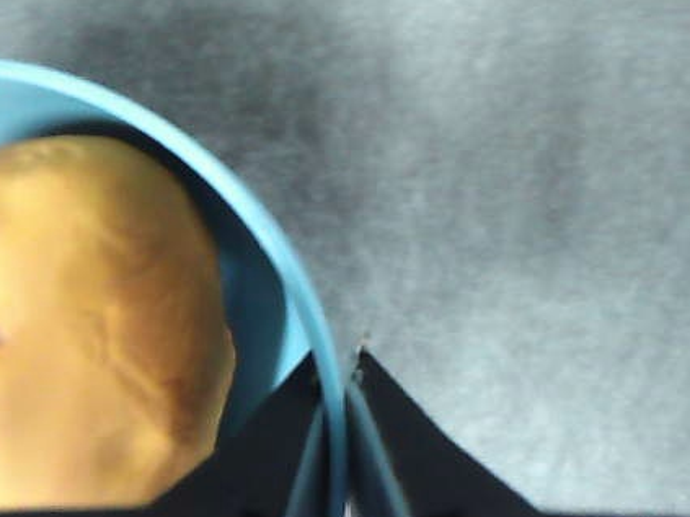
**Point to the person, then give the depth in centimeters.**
There isn't a person in this view.

**Please report the distance between the lens and pixel (x=495, y=36). Measure in centimeters. Use a full sentence.**
The camera is separated from pixel (x=495, y=36) by 15.5 cm.

**Where in the image can you see a blue bowl?**
(x=297, y=300)

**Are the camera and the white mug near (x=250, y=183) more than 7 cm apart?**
I'd need a view that shows the white mug, and this one doesn't.

**How far is the golden-brown potato near (x=49, y=325) from me, looking through this camera? Measure in centimeters. Use a full sentence.**
The estimated depth of the golden-brown potato near (x=49, y=325) from the camera is 11.1 cm.

